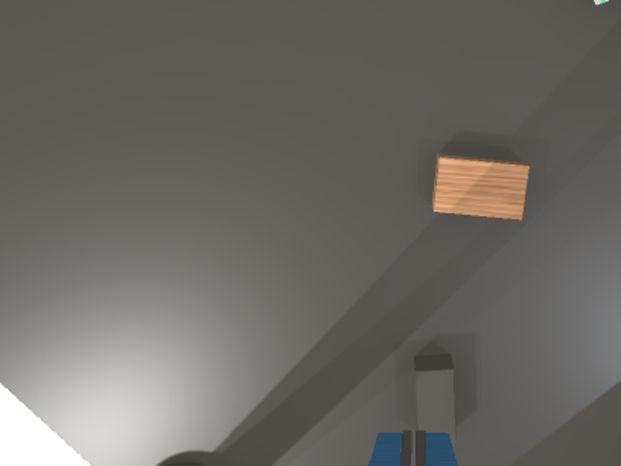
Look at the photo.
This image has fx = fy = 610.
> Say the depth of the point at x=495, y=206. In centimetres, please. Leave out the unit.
41.6
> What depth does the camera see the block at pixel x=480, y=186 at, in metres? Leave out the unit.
0.414
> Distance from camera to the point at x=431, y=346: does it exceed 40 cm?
Yes.
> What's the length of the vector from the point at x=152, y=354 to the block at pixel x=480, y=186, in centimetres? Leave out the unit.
28.2
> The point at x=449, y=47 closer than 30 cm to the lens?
No.
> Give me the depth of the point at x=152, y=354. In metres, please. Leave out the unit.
0.503
